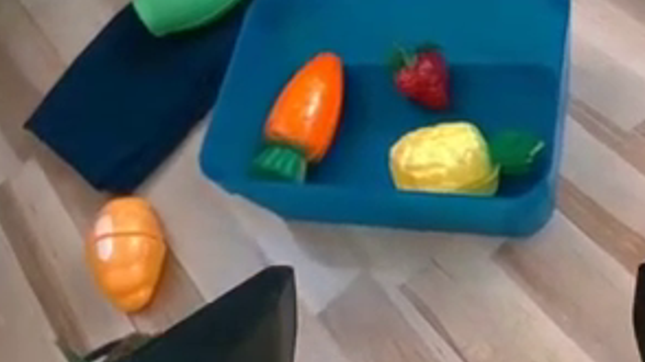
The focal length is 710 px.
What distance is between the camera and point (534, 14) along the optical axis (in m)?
0.37

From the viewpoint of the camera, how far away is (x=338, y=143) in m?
0.43

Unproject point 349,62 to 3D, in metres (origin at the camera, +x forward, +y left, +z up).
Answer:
(0.451, -0.019, 0.075)

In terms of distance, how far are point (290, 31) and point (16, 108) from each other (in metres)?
0.25

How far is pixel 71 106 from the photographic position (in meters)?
0.52

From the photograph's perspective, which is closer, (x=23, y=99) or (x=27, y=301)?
(x=27, y=301)

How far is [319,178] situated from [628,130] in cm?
17.8

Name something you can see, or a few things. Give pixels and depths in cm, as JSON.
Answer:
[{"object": "small red strawberry", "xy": [422, 73], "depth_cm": 39.9}, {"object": "lemon", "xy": [444, 159], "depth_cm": 34.8}, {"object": "carrot", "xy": [301, 108], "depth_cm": 41.3}]

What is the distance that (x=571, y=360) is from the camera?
330 mm

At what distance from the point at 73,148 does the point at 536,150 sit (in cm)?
31.2

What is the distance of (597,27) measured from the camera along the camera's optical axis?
0.40 meters

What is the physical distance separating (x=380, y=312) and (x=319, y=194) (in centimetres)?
7.4

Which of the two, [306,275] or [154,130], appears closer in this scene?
[306,275]

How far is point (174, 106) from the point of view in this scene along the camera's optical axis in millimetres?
489

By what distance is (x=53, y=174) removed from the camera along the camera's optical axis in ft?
1.70

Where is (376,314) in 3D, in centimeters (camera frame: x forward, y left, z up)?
(38.0, -3.0, -7.1)

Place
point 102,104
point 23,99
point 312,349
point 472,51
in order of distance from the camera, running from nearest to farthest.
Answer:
point 312,349 < point 472,51 < point 102,104 < point 23,99

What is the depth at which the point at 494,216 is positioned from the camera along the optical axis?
0.34 meters
